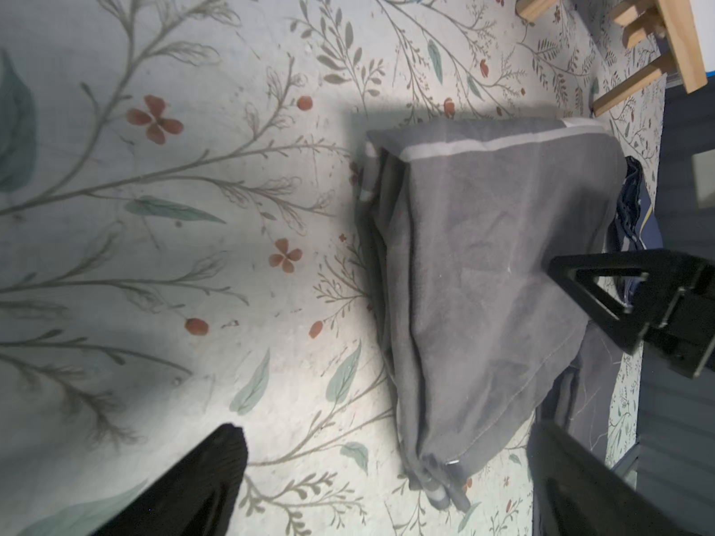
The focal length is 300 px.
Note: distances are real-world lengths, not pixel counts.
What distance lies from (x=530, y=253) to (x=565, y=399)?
0.182 metres

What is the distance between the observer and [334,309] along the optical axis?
0.147 m

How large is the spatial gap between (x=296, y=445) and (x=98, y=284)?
0.320ft

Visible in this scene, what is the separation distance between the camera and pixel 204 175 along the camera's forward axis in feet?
0.377

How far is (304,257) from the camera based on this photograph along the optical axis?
0.137 meters

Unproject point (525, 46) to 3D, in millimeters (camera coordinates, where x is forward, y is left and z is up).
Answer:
(237, -140, 172)

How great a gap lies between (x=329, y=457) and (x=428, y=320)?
8.1cm

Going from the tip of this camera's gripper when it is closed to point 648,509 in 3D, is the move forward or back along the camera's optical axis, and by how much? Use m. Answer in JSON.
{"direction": "back", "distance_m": 0.040}

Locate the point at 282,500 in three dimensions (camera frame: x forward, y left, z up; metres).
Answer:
(0.139, 0.033, -0.098)

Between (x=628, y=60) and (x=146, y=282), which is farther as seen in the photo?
(x=628, y=60)

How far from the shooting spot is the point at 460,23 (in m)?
0.190

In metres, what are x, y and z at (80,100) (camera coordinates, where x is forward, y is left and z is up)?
(0.097, 0.082, 0.047)

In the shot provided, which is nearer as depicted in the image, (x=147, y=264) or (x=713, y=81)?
(x=147, y=264)

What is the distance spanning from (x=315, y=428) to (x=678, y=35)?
38.3cm

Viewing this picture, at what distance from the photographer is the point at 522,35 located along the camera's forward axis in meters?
0.234

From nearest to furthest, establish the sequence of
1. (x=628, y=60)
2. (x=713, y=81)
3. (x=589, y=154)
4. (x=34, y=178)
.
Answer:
(x=34, y=178) < (x=589, y=154) < (x=628, y=60) < (x=713, y=81)

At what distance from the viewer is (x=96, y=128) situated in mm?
99

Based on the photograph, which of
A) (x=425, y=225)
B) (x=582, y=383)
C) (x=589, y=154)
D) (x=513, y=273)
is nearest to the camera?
(x=425, y=225)

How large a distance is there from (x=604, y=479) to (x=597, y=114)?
0.402m

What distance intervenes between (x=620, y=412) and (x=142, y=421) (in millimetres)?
653

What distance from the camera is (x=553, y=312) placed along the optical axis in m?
0.238

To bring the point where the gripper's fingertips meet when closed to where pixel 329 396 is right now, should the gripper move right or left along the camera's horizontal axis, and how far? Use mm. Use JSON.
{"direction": "left", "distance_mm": 21}

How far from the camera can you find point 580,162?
0.229m

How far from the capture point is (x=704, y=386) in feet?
1.664

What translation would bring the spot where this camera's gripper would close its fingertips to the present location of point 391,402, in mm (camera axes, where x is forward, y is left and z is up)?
(76, -12, -22)

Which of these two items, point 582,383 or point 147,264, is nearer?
point 147,264

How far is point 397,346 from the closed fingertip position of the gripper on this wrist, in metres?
0.063
